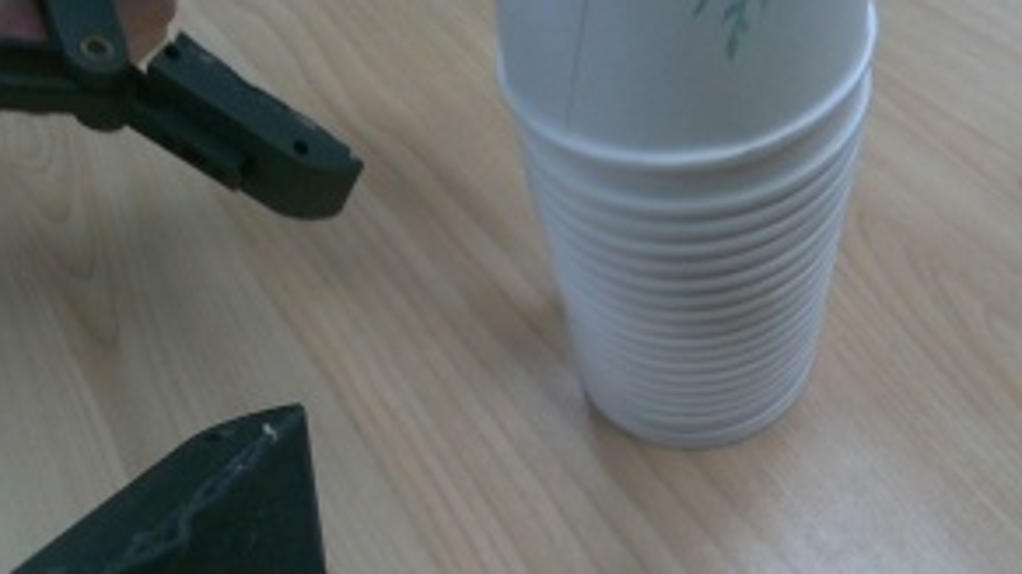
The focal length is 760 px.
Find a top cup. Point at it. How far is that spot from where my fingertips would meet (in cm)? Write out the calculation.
Where the fingertips would meet: at (670, 446), depth ≈ 11.2 cm
Top cup: at (645, 50), depth ≈ 11.4 cm
Ahead = object depth − fingertip depth = 11.4 − 11.2 = 0.2 cm
Right of the fingertips ≈ -0.4 cm
Down from the fingertips ≈ -5.9 cm
Distance = √(ahead² + right² + down²) = √(0.2² + (-0.4)² + (-5.9)²) = 5.9 cm
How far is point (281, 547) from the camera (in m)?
0.079
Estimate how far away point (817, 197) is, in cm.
14.7
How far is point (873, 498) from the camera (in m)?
0.207
